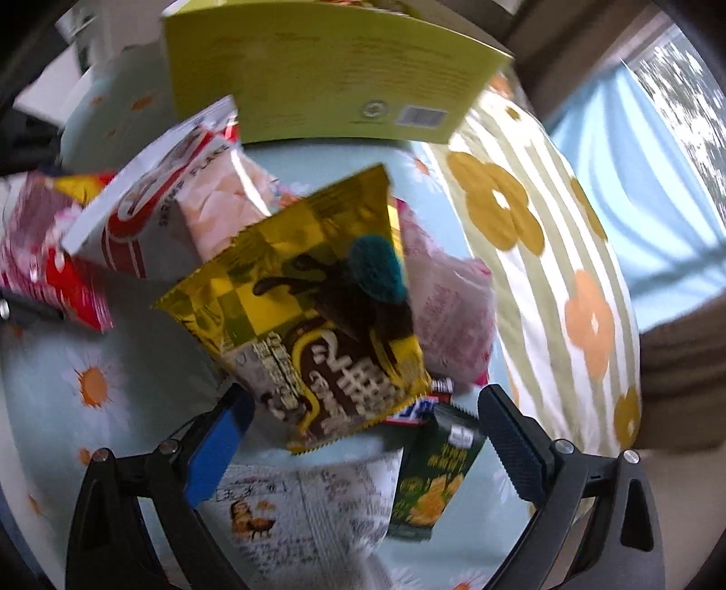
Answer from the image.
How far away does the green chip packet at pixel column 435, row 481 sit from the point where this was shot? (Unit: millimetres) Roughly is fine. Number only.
141
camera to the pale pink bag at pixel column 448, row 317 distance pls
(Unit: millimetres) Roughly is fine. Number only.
151
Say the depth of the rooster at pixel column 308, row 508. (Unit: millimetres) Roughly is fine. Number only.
98
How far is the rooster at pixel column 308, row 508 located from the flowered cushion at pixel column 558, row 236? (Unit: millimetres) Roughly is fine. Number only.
771
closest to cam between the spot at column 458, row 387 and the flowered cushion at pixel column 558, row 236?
spot at column 458, row 387
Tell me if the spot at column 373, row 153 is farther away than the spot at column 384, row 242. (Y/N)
Y
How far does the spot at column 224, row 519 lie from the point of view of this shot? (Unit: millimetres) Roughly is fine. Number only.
89
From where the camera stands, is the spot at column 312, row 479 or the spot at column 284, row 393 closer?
spot at column 284, row 393
